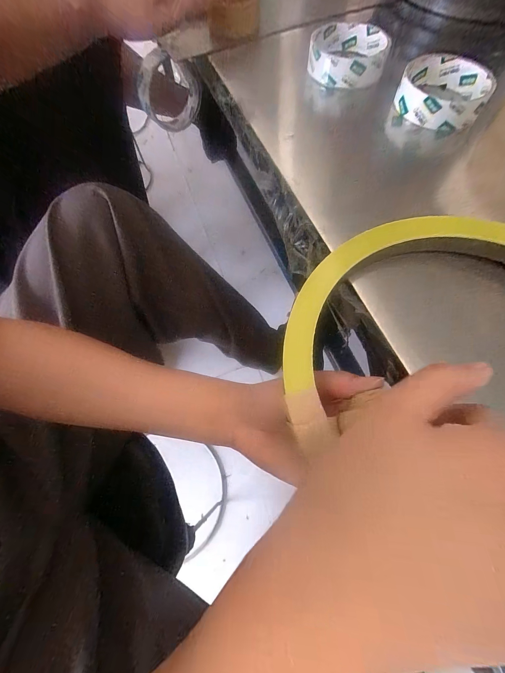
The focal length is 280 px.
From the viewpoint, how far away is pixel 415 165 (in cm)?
32.4

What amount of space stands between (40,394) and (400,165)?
43.5 centimetres

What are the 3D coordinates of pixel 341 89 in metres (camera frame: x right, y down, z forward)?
(0.101, -0.279, 0.318)

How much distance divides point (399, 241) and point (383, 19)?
1.452 feet

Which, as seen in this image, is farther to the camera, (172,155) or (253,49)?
(172,155)

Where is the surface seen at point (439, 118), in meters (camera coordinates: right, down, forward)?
(0.181, -0.210, 0.272)

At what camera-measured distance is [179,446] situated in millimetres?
921

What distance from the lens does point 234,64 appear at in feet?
1.654

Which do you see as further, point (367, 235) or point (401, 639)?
point (367, 235)

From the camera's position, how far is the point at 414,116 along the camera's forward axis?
0.927 ft

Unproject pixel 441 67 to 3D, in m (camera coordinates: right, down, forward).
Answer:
(0.198, -0.283, 0.297)

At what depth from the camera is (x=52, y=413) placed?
0.227 metres

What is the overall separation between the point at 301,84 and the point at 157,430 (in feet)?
1.422

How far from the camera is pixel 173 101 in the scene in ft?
1.454

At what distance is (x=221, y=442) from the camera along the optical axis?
0.765ft

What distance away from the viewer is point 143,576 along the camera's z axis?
34.2 centimetres

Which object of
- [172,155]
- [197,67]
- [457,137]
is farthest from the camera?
[172,155]

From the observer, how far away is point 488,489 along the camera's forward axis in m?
0.111

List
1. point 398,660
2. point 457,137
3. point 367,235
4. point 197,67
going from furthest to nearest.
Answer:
point 197,67, point 457,137, point 367,235, point 398,660

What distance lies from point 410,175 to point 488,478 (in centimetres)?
34.8

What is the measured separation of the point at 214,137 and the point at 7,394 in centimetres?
64.5

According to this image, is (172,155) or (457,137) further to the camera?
(172,155)

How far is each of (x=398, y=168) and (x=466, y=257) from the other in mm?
183
